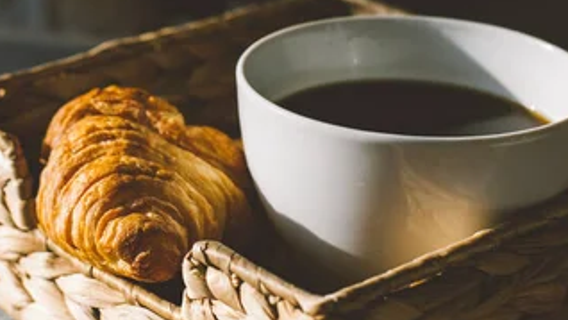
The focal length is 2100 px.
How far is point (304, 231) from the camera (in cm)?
75.0
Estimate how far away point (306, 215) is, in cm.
74.5
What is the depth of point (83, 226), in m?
0.745
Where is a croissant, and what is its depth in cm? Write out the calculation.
Location: (138, 183)
Endpoints: (43, 156), (250, 211)
Size in the image = √((250 − 43)² + (211 − 156)²) = 214 px
True size ≈ 7.8 cm
Distance = focal length × true size ÷ size in the image = 2100 × 7.8 ÷ 214 = 76.5 cm
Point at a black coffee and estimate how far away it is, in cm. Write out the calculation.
Location: (413, 109)
Endpoints: (281, 102), (545, 120)
Size in the image = √((545 − 281)² + (120 − 102)²) = 265 px
True size ≈ 10.1 cm
Distance = focal length × true size ÷ size in the image = 2100 × 10.1 ÷ 265 = 80.0 cm
